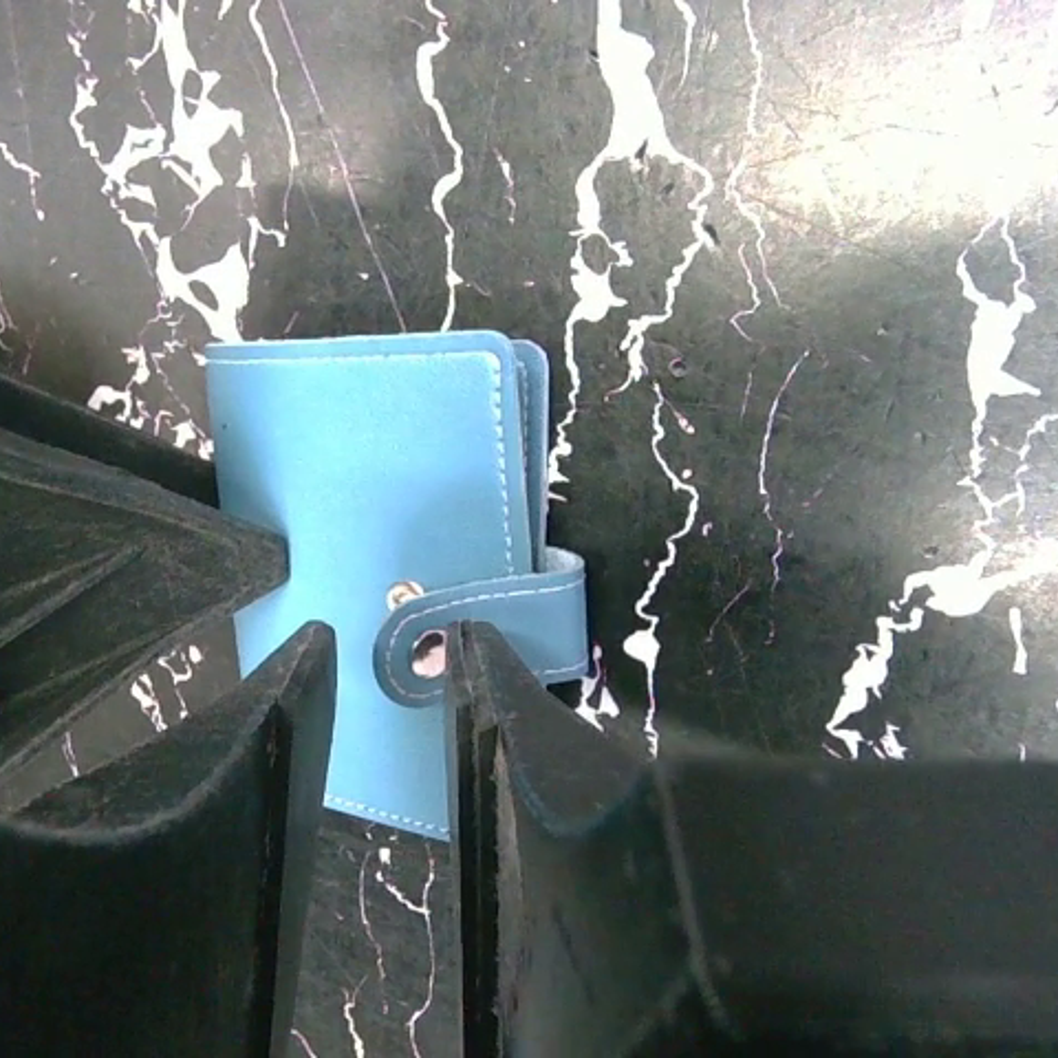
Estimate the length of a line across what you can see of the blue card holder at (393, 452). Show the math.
Real span ≈ 10.5 cm
Opposite edges: (377, 338), (438, 836)
Apparent span = √((438 − 377)² + (836 − 338)²) = 502 px
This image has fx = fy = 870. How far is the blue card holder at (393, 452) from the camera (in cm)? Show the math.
Distance from the camera = focal length × real span ÷ apparent span = 870 × 10.5 ÷ 502 = 18.2 cm
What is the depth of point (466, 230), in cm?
16.8
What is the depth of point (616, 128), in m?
0.151
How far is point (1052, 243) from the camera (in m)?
0.127
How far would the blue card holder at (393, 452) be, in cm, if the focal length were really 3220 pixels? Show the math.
Distance from the camera = focal length × real span ÷ apparent span = 3220 × 10.5 ÷ 502 = 67.4 cm
